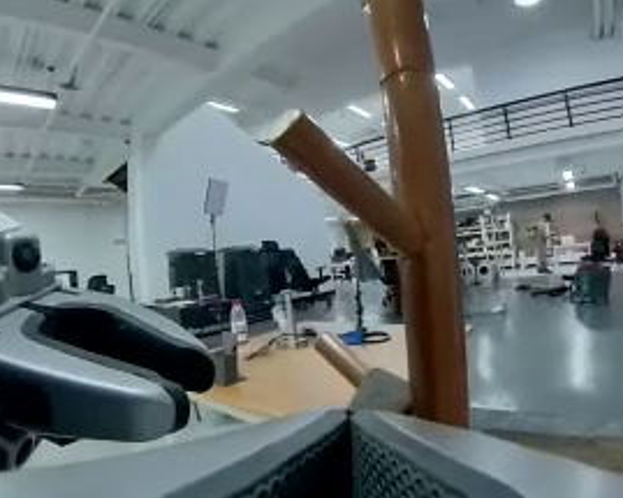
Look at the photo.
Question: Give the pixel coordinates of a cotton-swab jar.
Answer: Cotton-swab jar not found.

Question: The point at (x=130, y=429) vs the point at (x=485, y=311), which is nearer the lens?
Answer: point at (x=130, y=429)

